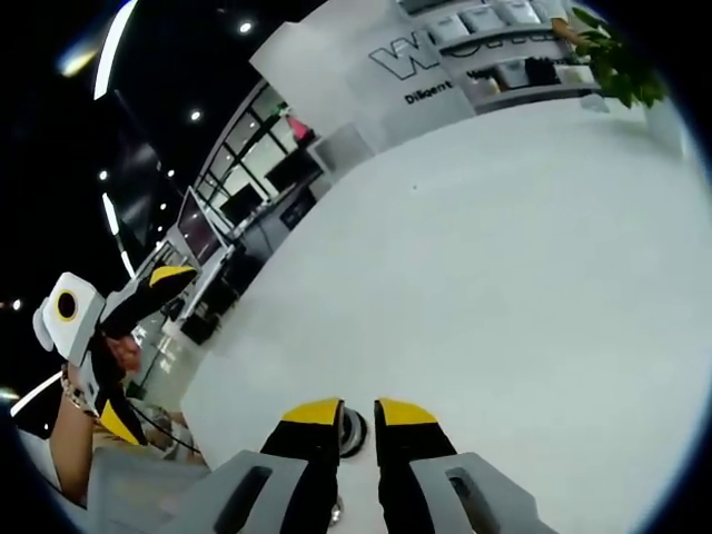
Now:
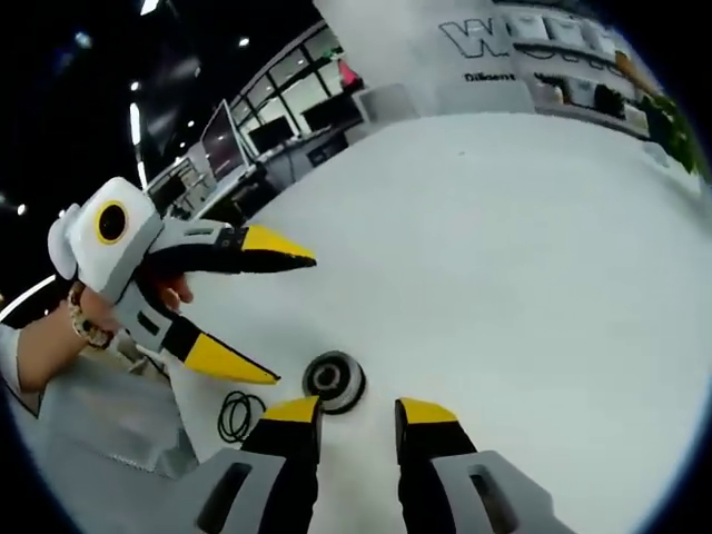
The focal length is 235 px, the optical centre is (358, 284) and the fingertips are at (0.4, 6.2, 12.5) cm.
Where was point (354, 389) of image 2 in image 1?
[356, 435]
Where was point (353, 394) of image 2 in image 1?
[357, 438]
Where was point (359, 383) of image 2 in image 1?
[361, 428]
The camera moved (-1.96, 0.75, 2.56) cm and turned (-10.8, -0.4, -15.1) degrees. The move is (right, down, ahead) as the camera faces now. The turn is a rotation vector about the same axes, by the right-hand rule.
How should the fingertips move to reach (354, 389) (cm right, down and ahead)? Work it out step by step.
Same point in image 1: (356, 435)
Lens distortion: too large to triangulate
Depth ≈ 13.3 cm
Right of the camera ≈ -0.3 cm
Down from the camera ≈ 6.4 cm
From the fingertips = (right, down, depth) − fingertips = (-0.3, 6.4, 13.3) − (0.4, 6.2, 12.5) = (-0.7, 0.2, 0.8) cm
Between the fingers? maybe
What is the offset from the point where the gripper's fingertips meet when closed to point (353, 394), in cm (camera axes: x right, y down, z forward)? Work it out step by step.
Same point in image 1: (357, 438)
Lens distortion: too large to triangulate
Depth ≈ 13.4 cm
Right of the camera ≈ -0.3 cm
Down from the camera ≈ 6.8 cm
From the fingertips = (right, down, depth) − fingertips = (-0.3, 6.8, 13.4) − (0.4, 6.2, 12.5) = (-0.7, 0.6, 0.9) cm
Between the fingers? maybe
